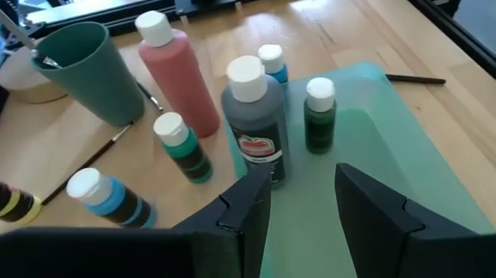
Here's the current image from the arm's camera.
Operator: Quick one: tapping the small dark green bottle at (319,117) to move it farther from the dark green plastic cup. right or left side, as seen in the image?
Robot: left
Operator: To avoid crossing, the arm entering from the image's left edge should take which object, the dark green plastic cup or the teal bottle at (181,144)?
Robot: the dark green plastic cup
Operator: After exchanging the positions of the dark green plastic cup and the white cap at (248,81), would the camera see the white cap at (248,81) as the nearer of the two?
Robot: no
Operator: If I drag the teal bottle at (181,144) straight toward the small blue bottle at (272,62), which way does it move in the image, right or left?
Robot: right
Operator: If the camera were centred on the small blue bottle at (272,62) and should pan to centre the tall salmon-pink bottle at (175,72), which pan direction would be an error, left or right?
Robot: right
Operator: If the image were displayed upside down on a monitor, which of the small blue bottle at (272,62) or the small dark green bottle at (319,117) would a viewer see further down the screen?
Robot: the small blue bottle
